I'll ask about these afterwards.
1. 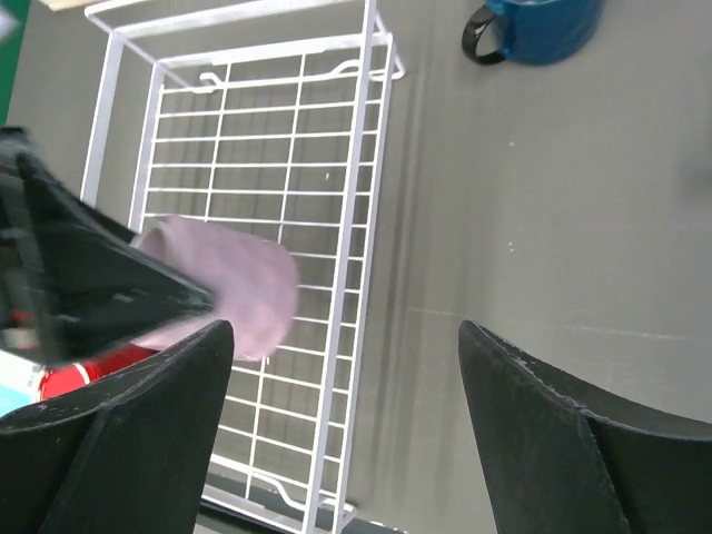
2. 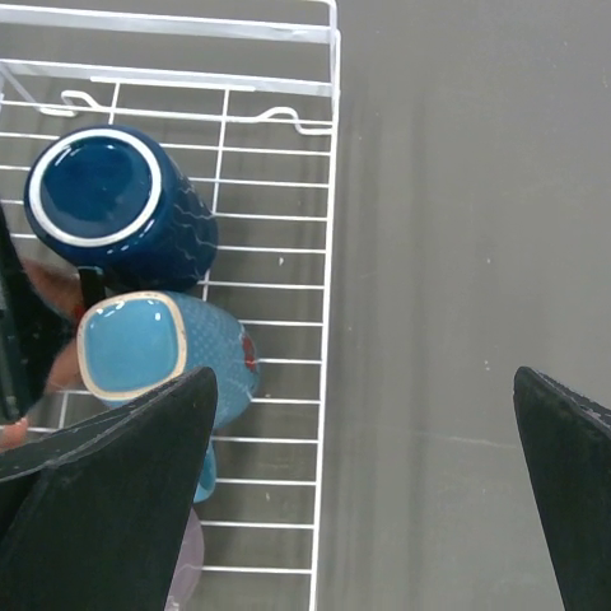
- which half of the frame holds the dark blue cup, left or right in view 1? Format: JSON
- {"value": "right"}
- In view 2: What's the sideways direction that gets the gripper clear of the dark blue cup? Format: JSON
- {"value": "right"}
